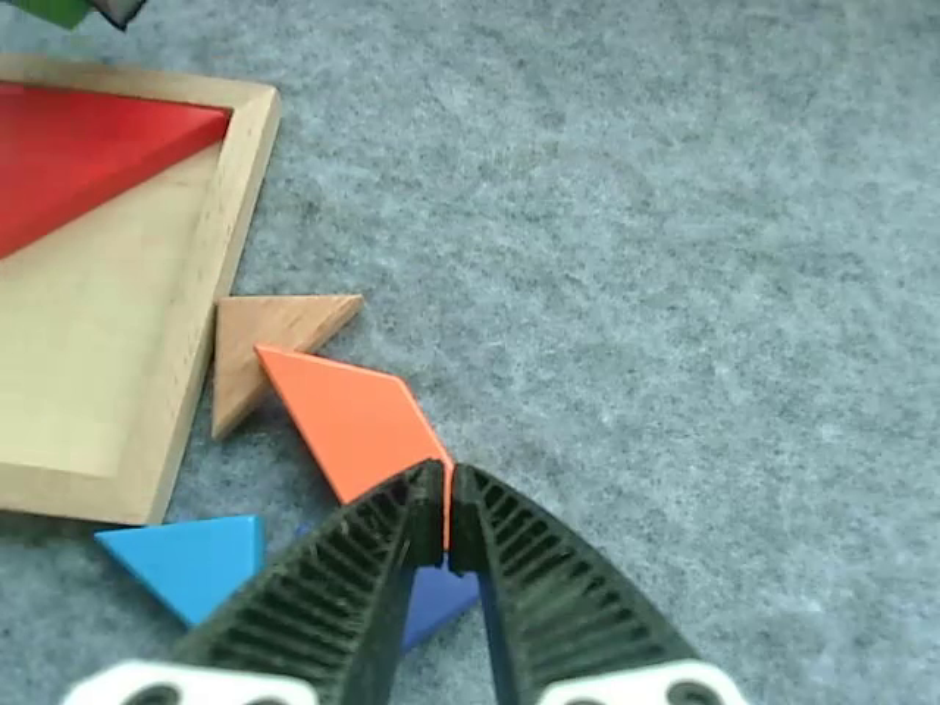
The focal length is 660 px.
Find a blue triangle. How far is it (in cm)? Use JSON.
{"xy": [191, 560], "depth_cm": 14.0}
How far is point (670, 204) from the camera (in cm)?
19.0
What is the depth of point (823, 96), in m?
0.208
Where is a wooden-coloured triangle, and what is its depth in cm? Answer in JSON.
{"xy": [247, 323], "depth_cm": 16.0}
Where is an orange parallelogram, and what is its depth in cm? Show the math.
Pixel: (353, 417)
Edge pixels: (319, 463), (417, 404)
Size in the image = √((417 − 319)² + (463 − 404)²) = 114 px
Real size ≈ 2.5 cm
Depth = focal length × real size ÷ size in the image = 660 × 2.5 ÷ 114 = 14.5 cm
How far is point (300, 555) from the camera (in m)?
0.095
